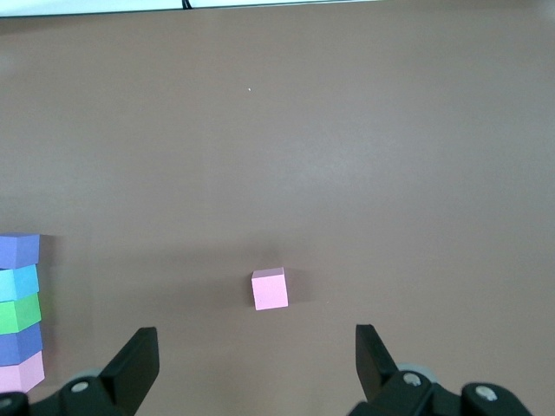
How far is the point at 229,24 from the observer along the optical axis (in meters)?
0.652

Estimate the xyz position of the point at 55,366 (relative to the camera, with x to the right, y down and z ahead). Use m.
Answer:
(-0.465, 0.325, 0.689)

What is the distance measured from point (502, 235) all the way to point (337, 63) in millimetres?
470

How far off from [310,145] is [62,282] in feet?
1.894

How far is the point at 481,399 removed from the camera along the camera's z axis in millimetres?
93

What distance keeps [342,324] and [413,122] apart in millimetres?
425

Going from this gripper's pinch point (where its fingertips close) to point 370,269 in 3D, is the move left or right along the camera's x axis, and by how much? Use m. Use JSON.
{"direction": "right", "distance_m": 0.192}

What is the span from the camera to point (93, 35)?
25.89 inches

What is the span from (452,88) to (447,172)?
16.2 cm

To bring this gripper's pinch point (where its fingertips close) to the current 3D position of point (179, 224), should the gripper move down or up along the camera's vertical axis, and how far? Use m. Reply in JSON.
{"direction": "up", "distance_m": 0.029}

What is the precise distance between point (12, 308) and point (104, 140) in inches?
14.11

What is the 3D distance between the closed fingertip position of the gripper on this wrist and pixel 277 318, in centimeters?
53.7

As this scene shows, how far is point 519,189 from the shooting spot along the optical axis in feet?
2.151

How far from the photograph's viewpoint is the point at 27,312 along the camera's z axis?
2.129 feet

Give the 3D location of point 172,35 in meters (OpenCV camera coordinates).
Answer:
(-0.211, -0.341, 0.655)

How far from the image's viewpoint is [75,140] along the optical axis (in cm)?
66.7

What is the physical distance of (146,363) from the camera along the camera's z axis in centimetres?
13.7

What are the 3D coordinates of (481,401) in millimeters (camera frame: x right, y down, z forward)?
(56, 53, 92)

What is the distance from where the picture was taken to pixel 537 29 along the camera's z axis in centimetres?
64.1

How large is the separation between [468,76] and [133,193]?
0.699m

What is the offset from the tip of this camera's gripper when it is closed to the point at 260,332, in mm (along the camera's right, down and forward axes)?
(-28, 190, 514)

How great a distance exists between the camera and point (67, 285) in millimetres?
681
